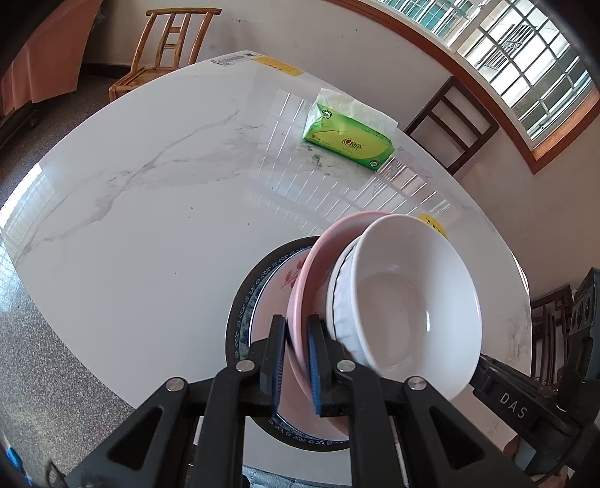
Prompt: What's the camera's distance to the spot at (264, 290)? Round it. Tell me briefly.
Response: Around 16 centimetres.

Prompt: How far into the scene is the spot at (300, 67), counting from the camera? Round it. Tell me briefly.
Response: 83 centimetres from the camera.

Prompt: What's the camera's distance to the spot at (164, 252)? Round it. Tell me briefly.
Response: Roughly 19 centimetres from the viewpoint.

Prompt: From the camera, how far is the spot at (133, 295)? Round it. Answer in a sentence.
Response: That's 16 centimetres.

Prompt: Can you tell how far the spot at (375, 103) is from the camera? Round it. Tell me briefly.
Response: Roughly 87 centimetres.

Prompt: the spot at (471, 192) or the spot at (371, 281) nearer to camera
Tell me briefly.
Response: The spot at (371, 281), by the look of it.

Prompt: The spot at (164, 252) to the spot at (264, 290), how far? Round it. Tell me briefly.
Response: Somewhere around 11 centimetres.

